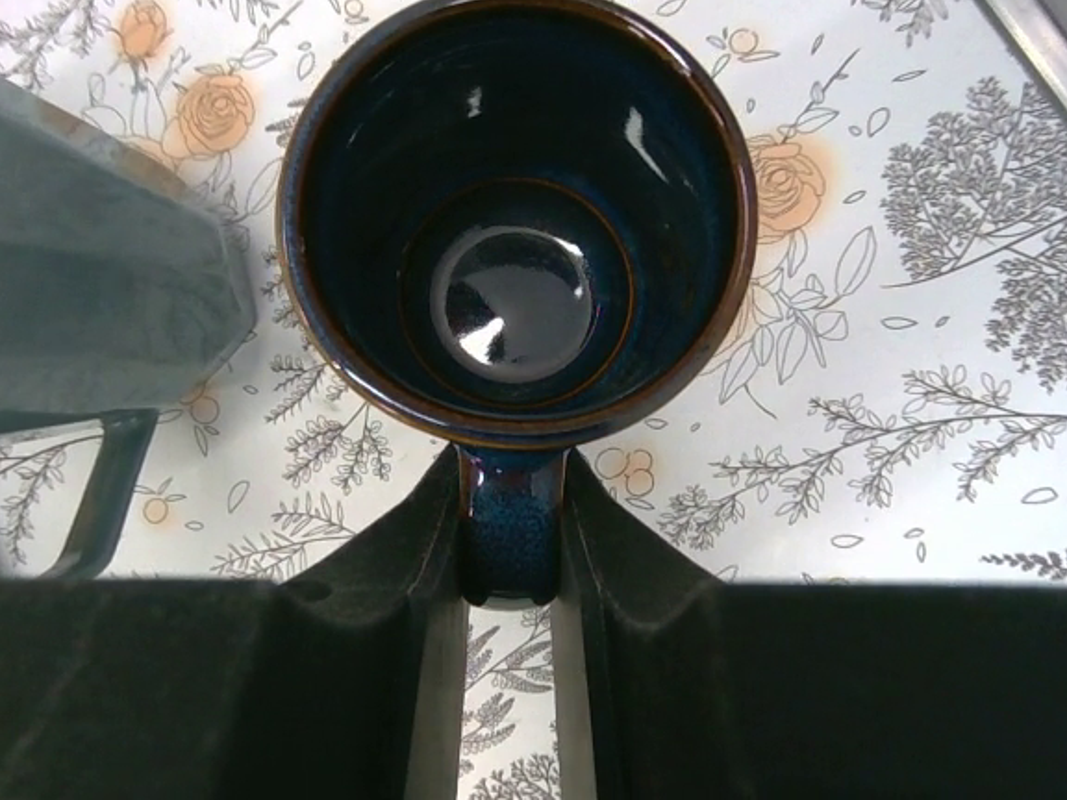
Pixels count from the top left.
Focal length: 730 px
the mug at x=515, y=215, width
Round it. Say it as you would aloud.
six centimetres
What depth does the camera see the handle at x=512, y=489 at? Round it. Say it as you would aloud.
eleven centimetres
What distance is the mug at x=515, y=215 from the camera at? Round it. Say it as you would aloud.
fourteen centimetres
